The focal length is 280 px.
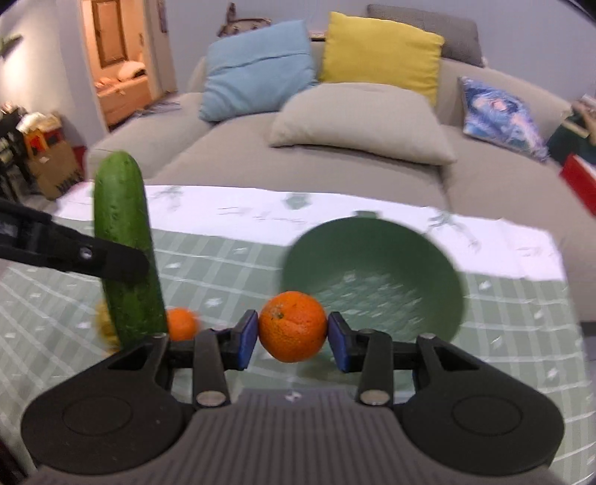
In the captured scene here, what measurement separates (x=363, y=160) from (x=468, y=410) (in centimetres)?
60.9

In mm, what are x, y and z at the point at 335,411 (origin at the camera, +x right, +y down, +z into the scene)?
(9, 34, 52)

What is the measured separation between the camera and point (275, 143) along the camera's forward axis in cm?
65.0

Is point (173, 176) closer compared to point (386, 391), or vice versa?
point (386, 391)

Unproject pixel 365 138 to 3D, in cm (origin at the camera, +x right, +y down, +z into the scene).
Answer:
(15.8, -25.2, 57.5)

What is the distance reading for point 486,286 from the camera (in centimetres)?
34.1

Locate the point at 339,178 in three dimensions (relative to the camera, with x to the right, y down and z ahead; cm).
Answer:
(9.1, -15.1, 55.5)

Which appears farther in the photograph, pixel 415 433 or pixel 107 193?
pixel 107 193

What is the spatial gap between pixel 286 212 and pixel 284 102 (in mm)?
591

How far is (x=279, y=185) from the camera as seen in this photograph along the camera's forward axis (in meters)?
0.550

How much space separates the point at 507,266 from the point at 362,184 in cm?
32.1

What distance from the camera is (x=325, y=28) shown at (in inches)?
36.72

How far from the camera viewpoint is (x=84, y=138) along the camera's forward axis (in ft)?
5.308

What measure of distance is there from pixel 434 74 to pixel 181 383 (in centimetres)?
111.6

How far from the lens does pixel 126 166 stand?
0.442ft

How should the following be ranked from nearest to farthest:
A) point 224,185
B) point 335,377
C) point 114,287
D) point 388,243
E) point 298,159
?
point 114,287
point 335,377
point 388,243
point 224,185
point 298,159

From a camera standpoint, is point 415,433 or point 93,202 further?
point 93,202

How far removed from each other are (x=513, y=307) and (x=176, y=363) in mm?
424

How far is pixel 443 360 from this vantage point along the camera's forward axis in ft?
0.251

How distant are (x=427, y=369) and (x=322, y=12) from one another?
54.04 inches

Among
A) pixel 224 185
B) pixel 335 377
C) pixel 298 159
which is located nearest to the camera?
pixel 335 377

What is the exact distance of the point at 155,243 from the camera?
0.443 meters

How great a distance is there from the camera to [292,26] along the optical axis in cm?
83.2
